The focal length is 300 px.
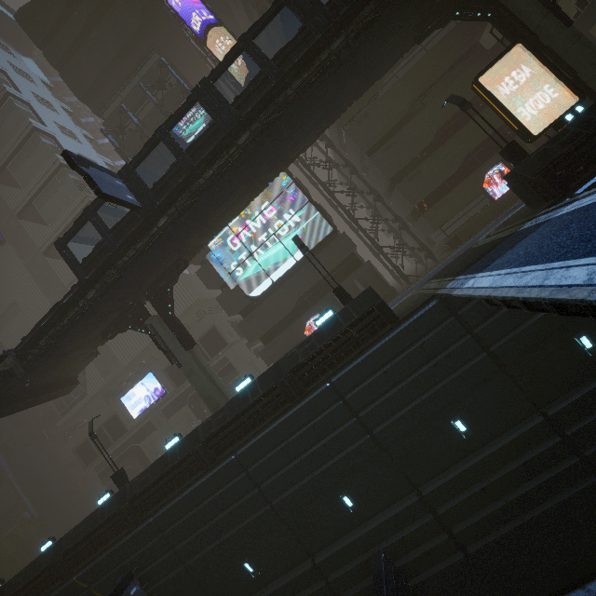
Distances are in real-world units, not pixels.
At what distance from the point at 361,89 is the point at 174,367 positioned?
30.0 m

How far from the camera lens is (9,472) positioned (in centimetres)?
3684

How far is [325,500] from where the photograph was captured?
1374cm

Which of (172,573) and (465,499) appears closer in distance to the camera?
(465,499)

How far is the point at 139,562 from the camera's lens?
15.7 metres

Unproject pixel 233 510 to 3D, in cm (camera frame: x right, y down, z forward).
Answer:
(-314, 1034, 1448)

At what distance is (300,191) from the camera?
23969 millimetres

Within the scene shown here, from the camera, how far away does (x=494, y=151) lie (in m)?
22.5

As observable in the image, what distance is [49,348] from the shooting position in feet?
58.3

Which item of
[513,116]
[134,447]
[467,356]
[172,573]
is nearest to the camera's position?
[467,356]

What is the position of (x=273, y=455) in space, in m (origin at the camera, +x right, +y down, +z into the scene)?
(-1.16, 7.41, 13.98)

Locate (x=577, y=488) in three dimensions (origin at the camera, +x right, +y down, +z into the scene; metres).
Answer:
(10.79, 7.34, 11.49)

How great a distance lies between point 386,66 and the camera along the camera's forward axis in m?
17.2

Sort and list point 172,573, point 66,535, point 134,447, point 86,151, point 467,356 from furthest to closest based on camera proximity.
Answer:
point 86,151 > point 134,447 > point 66,535 > point 172,573 > point 467,356

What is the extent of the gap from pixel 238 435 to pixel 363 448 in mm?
6248

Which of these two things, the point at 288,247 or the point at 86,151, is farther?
the point at 86,151

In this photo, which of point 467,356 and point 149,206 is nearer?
point 467,356

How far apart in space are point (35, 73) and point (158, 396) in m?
55.0

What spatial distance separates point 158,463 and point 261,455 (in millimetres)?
6572

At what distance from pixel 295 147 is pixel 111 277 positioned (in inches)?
509

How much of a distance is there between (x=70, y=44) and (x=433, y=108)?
112 feet

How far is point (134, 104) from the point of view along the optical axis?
2836 centimetres

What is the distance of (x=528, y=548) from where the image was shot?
1205 cm
